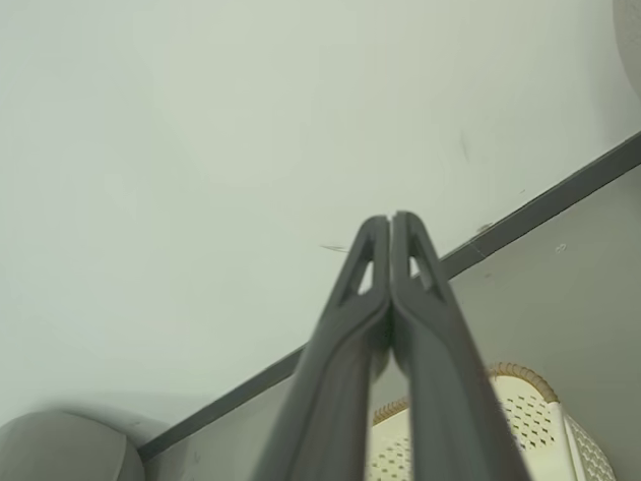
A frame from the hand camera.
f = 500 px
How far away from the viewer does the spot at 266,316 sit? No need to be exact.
90 cm
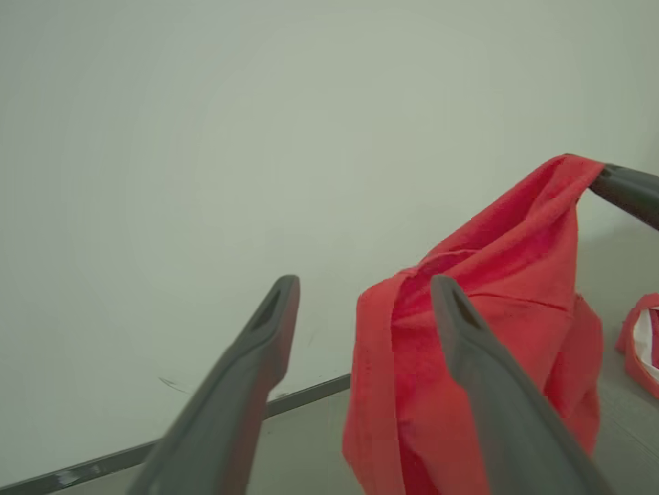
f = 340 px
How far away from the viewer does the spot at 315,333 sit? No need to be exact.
68 cm
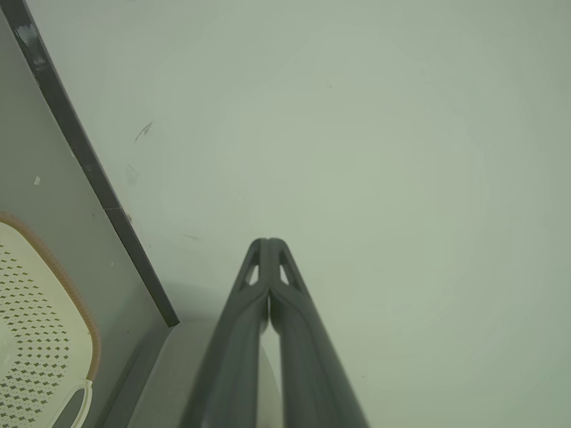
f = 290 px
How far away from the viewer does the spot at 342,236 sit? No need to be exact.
64 cm
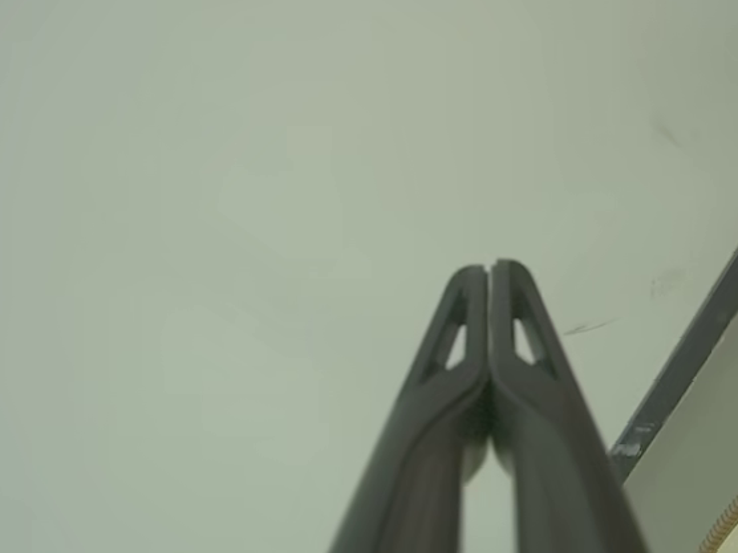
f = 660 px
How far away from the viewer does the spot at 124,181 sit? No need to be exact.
60 cm
